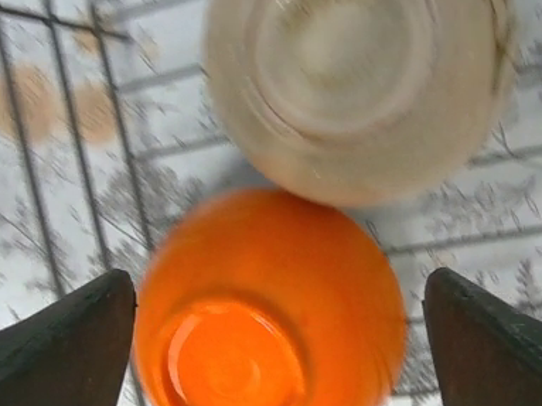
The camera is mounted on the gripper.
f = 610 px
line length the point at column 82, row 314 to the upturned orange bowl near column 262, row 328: 102 millimetres
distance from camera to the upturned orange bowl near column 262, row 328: 206 millimetres
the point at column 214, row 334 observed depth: 212 millimetres
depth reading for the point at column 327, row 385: 209 millimetres
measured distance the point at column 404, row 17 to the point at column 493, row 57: 27 millimetres
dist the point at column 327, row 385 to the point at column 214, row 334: 43 millimetres
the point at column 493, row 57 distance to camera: 168 millimetres
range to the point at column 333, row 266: 227 millimetres
